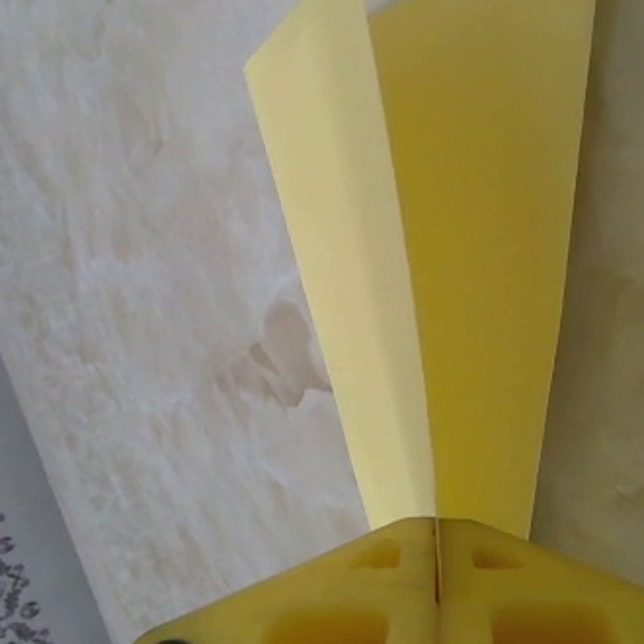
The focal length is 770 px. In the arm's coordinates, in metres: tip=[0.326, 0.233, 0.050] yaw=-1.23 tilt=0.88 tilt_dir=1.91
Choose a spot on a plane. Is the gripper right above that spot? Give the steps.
Plane: at (465, 223)
Going straight down, the gripper lands at: (632, 430)
Error right in the picture: about -0.028 m
Error up in the picture: about 0.027 m
Picture right, in the arm's axes = (cos(yaw), sin(yaw)) = (cos(-1.23), sin(-1.23)) = (0.334, -0.942)
Picture up, in the arm's axes = (-sin(yaw), cos(yaw)) = (0.942, 0.334)
Move = error right * picture right + error up * picture up = -0.028 * (0.334, -0.942) + 0.027 * (0.942, 0.334) = (0.016, 0.035) m
Target = tip + move = (0.326, 0.233) + (0.016, 0.035) = (0.342, 0.268) m
Distance to move = sqrt(0.016^2 + 0.035^2) = 0.038 m
Lined up (within 0.02 m)? 0.038 >= 0.02, so no
